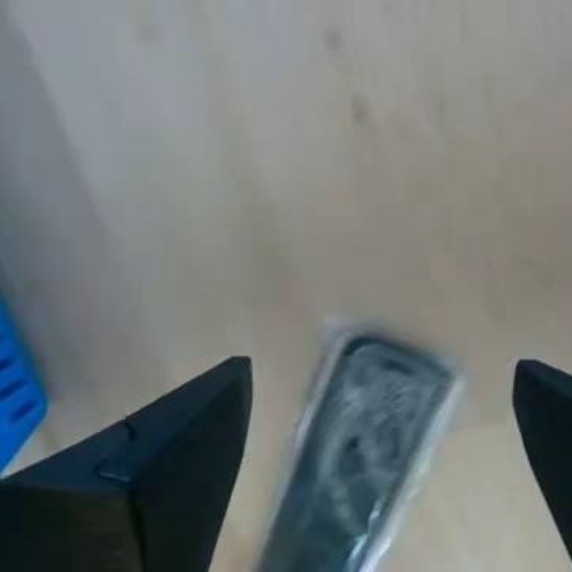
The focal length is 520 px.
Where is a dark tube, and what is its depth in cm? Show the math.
Pixel: (361, 445)
Edges: (297, 443), (410, 490)
Span in pixels = sqrt((410 - 297)^2 + (490 - 443)^2) = 122 px
Physical span: about 3.5 cm
Depth = focal length * physical span / span in pixels = 520 * 3.5 / 122 = 14.9 cm
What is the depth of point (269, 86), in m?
0.121
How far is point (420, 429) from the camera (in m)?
0.140
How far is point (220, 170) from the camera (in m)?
0.129
